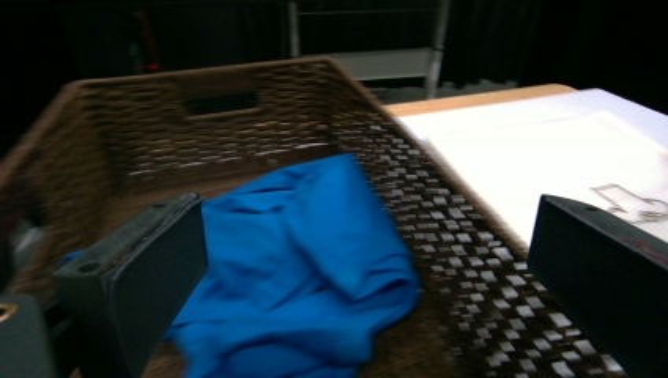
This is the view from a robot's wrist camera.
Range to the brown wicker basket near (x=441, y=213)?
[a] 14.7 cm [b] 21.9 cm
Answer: b
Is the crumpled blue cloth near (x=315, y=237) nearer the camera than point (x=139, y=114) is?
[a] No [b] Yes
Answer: b
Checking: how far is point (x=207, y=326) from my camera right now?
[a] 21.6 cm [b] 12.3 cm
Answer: a
